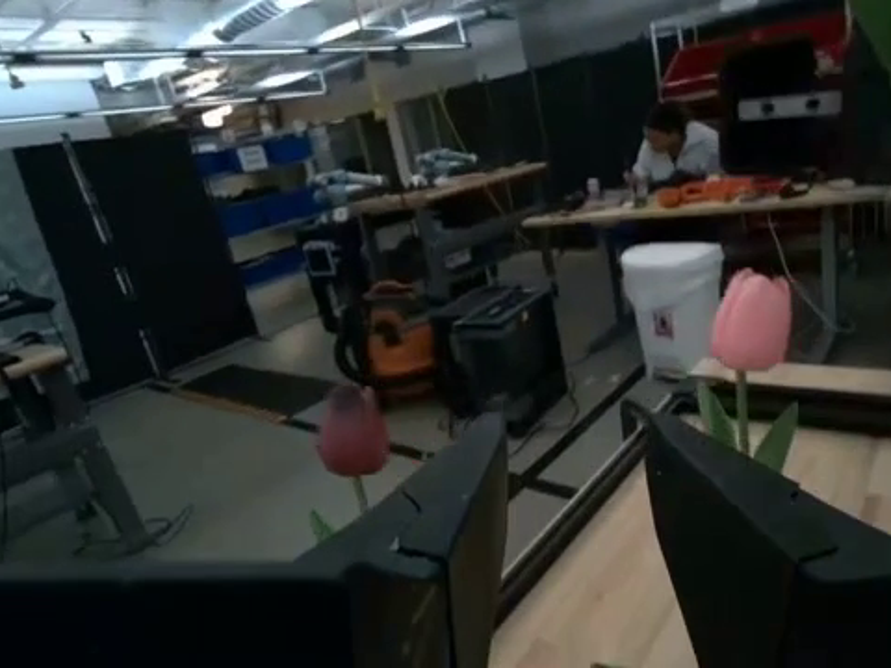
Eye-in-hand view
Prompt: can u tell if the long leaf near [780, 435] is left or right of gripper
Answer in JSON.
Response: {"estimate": "right"}

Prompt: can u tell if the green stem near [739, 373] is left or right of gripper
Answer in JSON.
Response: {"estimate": "right"}

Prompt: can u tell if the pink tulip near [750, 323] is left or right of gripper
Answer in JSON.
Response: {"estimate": "right"}

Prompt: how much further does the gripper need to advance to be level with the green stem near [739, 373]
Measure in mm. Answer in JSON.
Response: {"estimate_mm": 169}

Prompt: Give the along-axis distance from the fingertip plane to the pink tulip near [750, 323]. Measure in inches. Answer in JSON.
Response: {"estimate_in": 6}

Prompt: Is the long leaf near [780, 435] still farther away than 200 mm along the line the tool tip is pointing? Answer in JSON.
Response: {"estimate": false}

